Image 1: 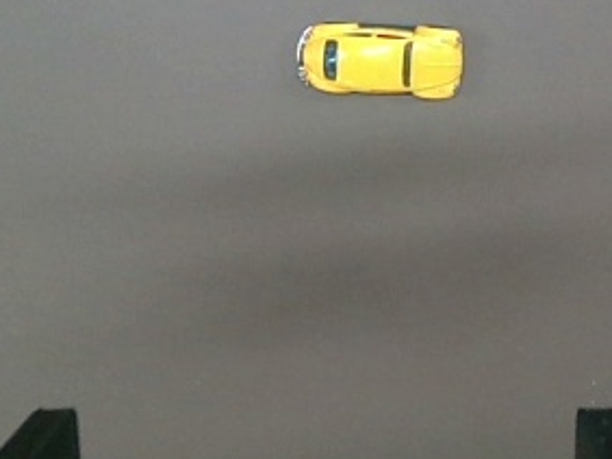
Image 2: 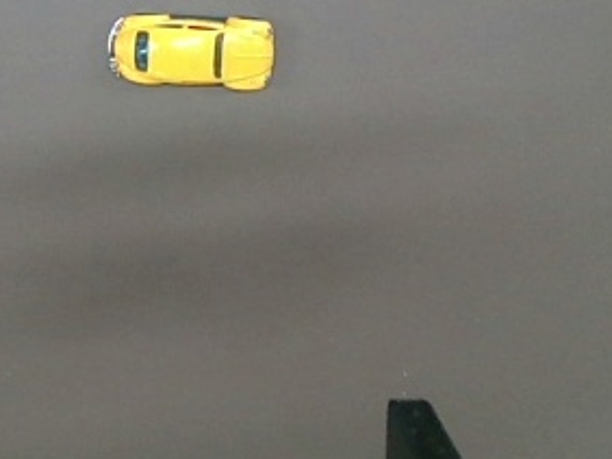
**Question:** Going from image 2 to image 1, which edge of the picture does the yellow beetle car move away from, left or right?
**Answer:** left

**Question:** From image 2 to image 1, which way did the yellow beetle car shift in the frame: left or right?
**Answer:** right

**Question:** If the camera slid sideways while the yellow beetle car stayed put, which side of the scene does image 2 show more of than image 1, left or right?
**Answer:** right

